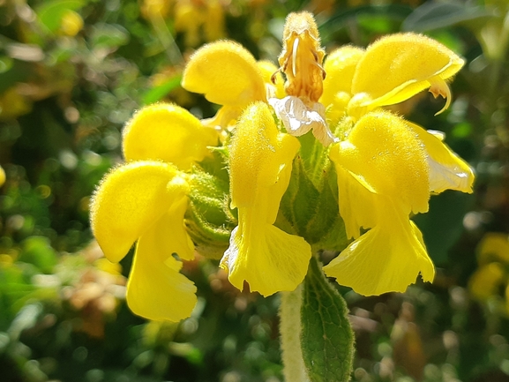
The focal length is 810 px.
Estimate the yellow petal at (402,68)'s real width, not how big it looks in the image. Roughly is fine. Write numbers in words. Answer: ten millimetres
Check whether the width of the flower cluster at (281,171) is under 100 millimetres. Return a boolean. Answer: true
Estimate the real-world distance between the yellow petal at (402,68) and the green leaf at (325,329). Roughly is fine. Write numbers in words. Answer: forty-three millimetres
